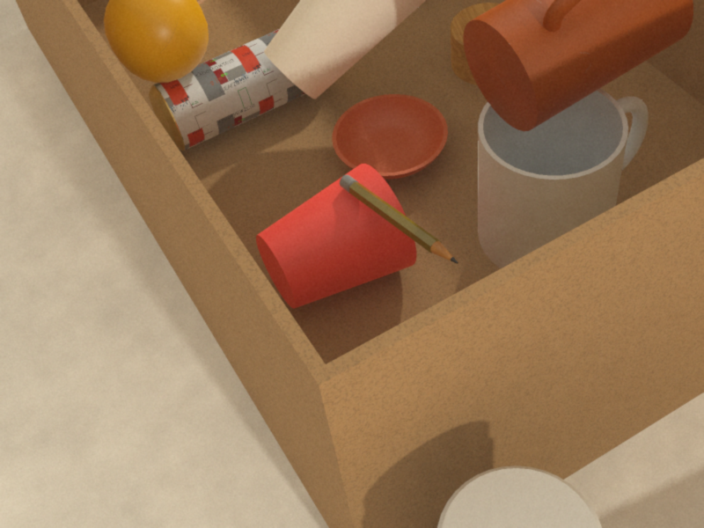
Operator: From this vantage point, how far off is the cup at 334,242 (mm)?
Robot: 582 mm.
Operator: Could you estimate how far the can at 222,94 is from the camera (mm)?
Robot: 703 mm.
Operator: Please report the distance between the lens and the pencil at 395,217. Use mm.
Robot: 554 mm.
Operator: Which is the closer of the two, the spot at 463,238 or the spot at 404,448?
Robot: The spot at 404,448.
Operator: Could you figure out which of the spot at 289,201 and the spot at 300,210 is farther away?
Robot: The spot at 289,201.
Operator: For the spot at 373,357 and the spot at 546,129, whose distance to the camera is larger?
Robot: The spot at 546,129.
